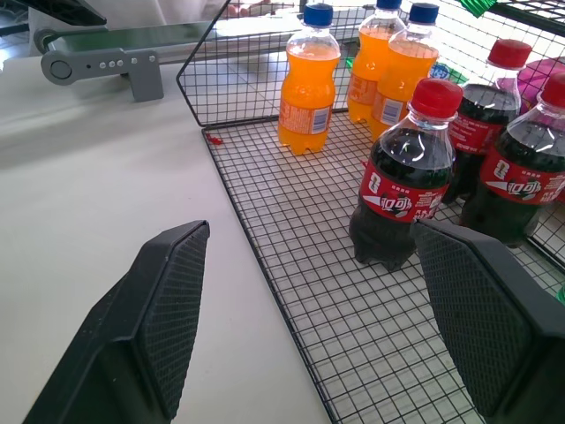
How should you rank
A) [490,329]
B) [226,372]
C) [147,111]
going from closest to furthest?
[490,329]
[226,372]
[147,111]

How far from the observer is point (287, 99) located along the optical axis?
0.388 m

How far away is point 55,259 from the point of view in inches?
11.54

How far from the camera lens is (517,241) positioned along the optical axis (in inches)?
12.69

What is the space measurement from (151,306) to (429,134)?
22.7 centimetres

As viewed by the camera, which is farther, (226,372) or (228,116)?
(228,116)

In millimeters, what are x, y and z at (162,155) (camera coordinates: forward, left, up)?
(411, 138, 64)

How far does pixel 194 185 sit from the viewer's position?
37.4 centimetres

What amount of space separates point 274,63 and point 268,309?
51.2cm

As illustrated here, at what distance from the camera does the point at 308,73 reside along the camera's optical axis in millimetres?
362

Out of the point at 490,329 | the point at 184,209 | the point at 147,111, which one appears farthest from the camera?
the point at 147,111

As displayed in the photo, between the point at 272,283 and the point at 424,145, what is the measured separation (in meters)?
0.156

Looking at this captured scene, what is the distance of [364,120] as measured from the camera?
1.607ft

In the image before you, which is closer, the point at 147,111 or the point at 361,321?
the point at 361,321

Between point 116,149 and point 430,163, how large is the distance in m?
0.348

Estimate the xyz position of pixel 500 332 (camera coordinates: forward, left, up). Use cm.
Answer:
(6.3, -4.1, -2.3)

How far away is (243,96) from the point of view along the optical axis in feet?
1.773

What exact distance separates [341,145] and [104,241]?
0.302 meters

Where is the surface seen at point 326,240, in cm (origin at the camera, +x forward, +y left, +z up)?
(33.2, -4.5, -3.0)

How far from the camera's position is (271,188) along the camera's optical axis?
0.382 m

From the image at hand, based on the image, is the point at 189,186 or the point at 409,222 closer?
the point at 409,222

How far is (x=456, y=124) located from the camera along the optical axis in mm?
322

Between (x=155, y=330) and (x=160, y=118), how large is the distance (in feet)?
1.497
